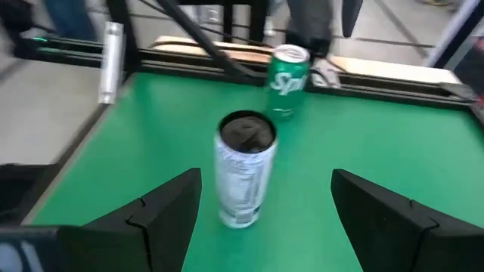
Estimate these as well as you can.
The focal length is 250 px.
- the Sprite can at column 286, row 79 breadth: 6.3 centimetres
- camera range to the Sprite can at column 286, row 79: 38.4 centimetres
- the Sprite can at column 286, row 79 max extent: 13.2 centimetres
